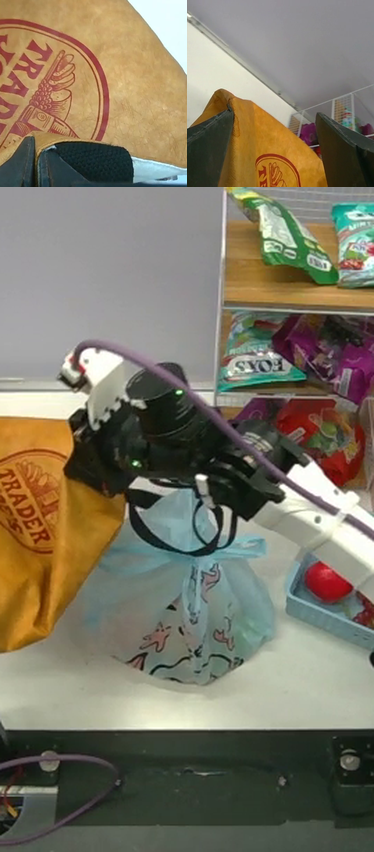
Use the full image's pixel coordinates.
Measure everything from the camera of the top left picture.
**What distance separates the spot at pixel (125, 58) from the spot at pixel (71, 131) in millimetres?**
81

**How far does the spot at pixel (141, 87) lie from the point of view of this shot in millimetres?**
231

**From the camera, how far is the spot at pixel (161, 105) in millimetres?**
226

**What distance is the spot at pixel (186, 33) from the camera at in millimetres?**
614

